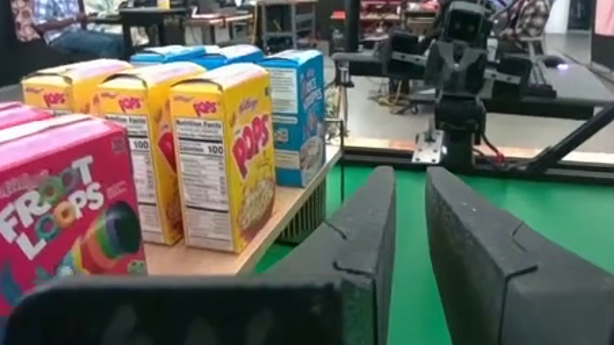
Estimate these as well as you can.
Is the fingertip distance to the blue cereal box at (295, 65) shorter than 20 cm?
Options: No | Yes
No
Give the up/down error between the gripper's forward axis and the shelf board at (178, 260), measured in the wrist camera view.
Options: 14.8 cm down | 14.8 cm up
14.8 cm down
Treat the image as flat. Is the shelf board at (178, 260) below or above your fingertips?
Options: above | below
below
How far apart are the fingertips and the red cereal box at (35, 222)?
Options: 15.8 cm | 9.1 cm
15.8 cm
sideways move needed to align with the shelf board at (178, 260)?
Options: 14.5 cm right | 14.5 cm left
14.5 cm left
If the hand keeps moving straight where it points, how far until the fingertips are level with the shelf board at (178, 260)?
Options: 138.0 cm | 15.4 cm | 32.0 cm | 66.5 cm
15.4 cm
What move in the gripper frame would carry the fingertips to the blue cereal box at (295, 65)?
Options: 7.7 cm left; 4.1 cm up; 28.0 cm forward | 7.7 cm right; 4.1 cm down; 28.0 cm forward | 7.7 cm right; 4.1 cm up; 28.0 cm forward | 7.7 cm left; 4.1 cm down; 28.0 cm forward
7.7 cm left; 4.1 cm down; 28.0 cm forward
